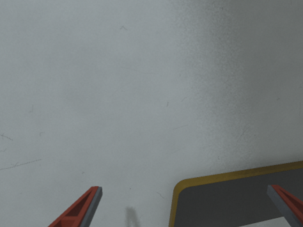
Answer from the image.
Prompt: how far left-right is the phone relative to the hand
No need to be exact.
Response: Right 0.05 m

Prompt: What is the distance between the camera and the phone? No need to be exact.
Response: 0.21 m

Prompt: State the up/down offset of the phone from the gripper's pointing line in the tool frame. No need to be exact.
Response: Down 0.06 m

